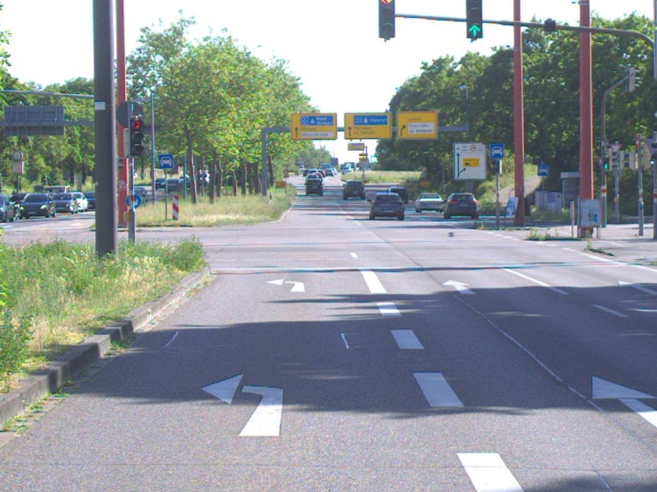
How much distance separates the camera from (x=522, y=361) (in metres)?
20.8

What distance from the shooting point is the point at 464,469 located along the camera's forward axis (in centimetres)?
1253

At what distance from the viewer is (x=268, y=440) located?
1391cm

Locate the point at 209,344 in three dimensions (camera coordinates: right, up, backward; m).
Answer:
(-1.23, -1.01, -22.66)

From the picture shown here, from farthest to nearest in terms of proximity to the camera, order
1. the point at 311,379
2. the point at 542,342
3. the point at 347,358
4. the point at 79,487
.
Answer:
1. the point at 542,342
2. the point at 347,358
3. the point at 311,379
4. the point at 79,487

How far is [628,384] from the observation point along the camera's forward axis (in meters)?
18.4

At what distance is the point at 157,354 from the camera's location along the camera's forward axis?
20916mm

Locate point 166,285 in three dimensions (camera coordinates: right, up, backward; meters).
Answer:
(-2.22, -0.54, -30.00)

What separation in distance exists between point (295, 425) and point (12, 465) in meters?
2.79

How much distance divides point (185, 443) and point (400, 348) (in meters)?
8.71

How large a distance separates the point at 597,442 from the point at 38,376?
4663 millimetres

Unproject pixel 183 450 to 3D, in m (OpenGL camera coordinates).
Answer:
(-0.88, -1.24, -13.29)

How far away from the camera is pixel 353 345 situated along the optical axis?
22.7 m

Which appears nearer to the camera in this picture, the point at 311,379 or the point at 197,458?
the point at 197,458

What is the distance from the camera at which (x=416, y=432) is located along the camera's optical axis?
14477 millimetres

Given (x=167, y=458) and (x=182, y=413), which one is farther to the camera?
(x=182, y=413)

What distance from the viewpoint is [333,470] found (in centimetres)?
1242

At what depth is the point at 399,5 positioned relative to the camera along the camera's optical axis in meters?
50.4

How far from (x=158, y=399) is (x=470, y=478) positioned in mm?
4837

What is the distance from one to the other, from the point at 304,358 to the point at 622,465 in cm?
812

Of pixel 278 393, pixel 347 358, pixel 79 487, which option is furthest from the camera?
pixel 347 358

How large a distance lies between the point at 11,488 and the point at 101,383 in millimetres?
6351

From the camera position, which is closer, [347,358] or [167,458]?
[167,458]
